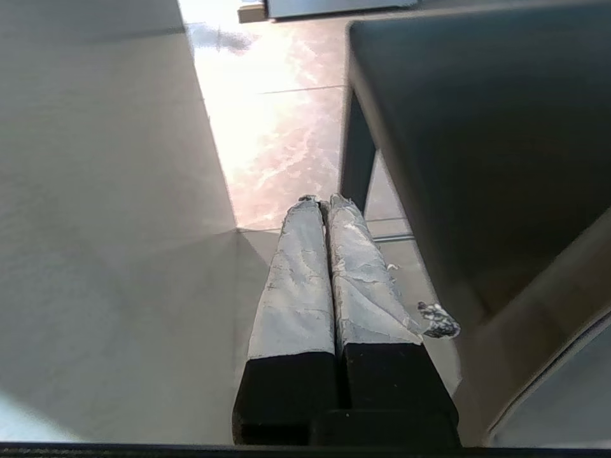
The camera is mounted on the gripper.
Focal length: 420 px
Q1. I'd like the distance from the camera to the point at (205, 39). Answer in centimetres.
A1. 172.0 centimeters

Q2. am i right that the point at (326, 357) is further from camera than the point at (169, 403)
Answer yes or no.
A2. no

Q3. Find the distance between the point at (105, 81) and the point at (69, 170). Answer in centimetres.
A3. 9.8 centimeters

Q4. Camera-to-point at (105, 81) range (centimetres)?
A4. 30.3 centimeters

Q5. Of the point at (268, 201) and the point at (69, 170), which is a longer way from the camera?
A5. the point at (268, 201)

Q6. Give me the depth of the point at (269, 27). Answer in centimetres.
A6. 178.7 centimeters

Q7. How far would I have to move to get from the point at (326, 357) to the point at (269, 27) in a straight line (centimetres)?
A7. 193.7 centimeters

